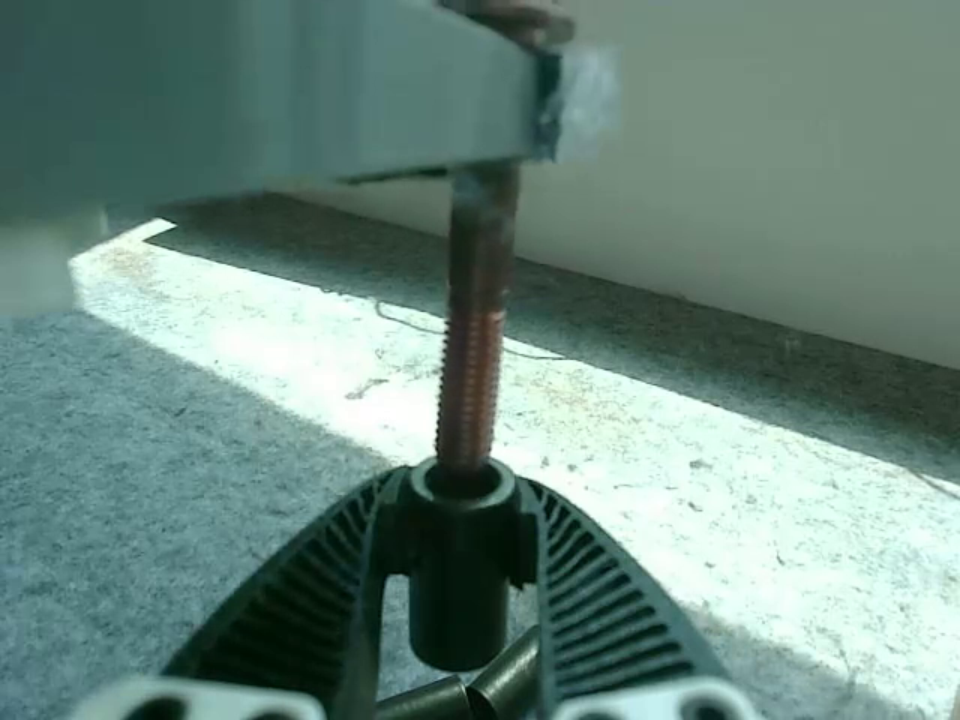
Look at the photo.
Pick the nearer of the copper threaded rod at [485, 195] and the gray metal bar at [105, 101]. the gray metal bar
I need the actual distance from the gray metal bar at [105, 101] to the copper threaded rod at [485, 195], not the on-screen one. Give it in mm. approximately 60mm
